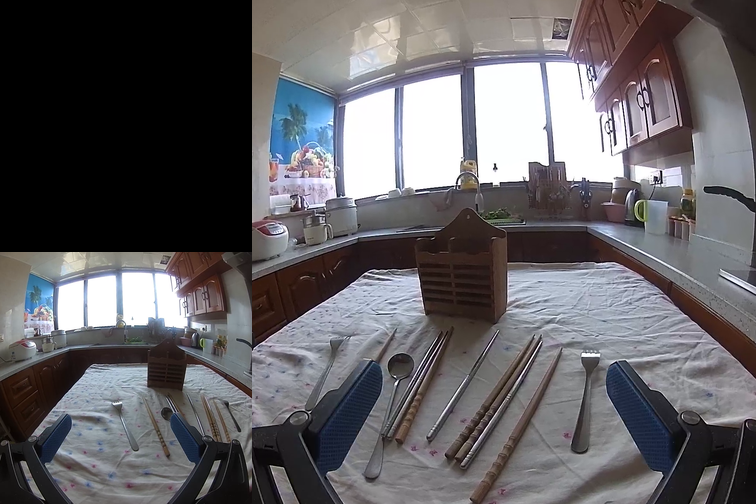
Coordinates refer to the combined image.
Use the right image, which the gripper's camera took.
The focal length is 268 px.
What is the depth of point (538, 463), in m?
0.177
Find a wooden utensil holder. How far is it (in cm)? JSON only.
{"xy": [463, 274], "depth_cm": 43.5}
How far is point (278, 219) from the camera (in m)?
1.380
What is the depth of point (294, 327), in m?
0.423
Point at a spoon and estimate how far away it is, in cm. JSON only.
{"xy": [390, 402], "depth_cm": 25.2}
